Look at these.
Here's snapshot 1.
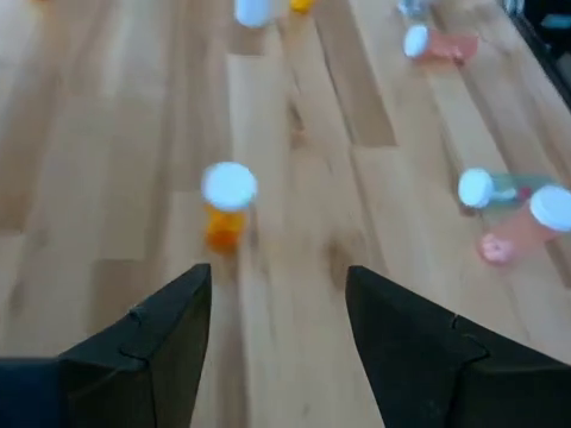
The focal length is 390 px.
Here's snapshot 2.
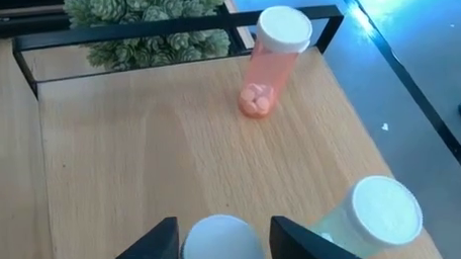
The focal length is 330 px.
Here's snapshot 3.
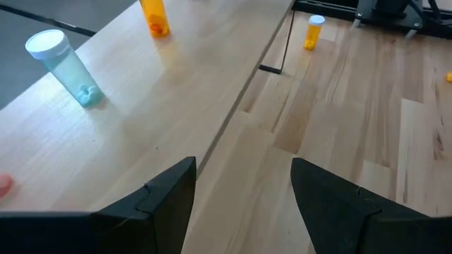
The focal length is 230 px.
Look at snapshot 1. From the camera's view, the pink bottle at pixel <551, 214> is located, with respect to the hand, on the right.
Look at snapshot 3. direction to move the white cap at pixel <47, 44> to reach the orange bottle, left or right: right
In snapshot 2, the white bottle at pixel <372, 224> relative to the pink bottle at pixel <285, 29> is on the right.
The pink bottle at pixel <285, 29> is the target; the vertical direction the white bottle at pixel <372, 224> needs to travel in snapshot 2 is up.
